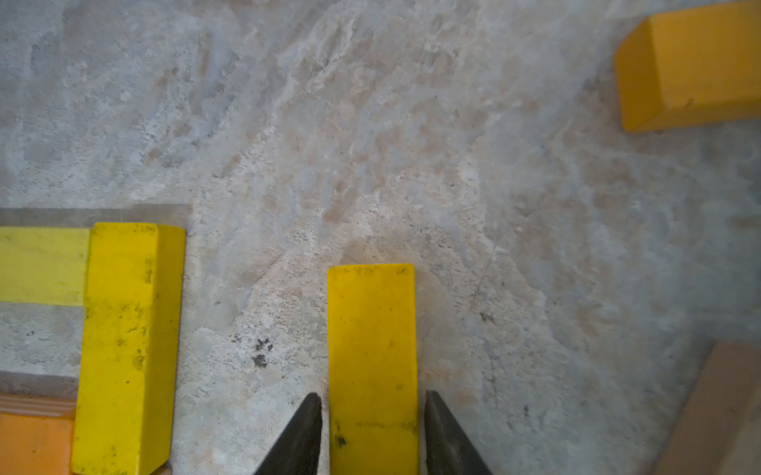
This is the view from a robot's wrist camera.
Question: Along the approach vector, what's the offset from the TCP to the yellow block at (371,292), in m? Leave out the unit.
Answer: 0.011

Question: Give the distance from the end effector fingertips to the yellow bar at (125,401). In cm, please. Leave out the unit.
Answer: 9.4

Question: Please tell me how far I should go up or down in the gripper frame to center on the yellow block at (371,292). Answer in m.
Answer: up by 0.037

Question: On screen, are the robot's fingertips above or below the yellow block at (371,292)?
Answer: below

